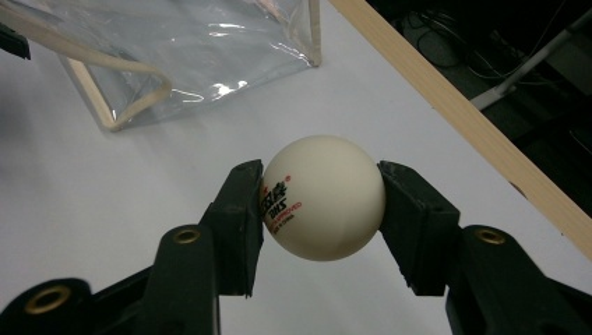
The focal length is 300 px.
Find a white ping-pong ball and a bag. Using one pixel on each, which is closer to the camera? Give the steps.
White ping-pong ball: at (324, 197), depth ≈ 7.7 cm
Bag: at (189, 42), depth ≈ 35.0 cm
Depths: 7.7 < 35.0
Answer: white ping-pong ball
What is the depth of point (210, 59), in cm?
34.5
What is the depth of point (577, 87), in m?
1.22
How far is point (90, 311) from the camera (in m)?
0.06
